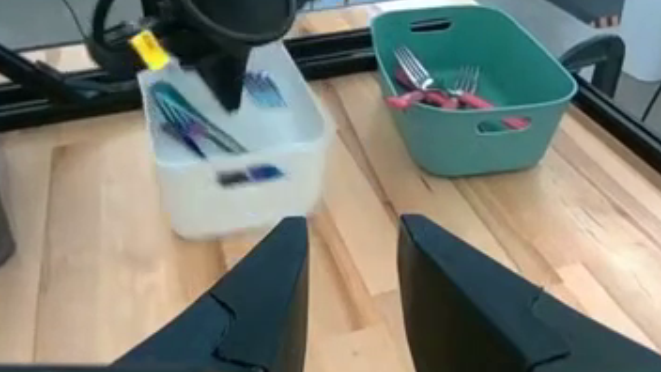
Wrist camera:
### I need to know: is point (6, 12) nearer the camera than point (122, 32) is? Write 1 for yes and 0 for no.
0

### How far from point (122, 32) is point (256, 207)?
Approximately 156 mm

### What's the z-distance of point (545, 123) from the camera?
Approximately 514 mm

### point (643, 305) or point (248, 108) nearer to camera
Point (643, 305)

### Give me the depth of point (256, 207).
Approximately 453 mm

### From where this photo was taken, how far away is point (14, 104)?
Approximately 608 mm

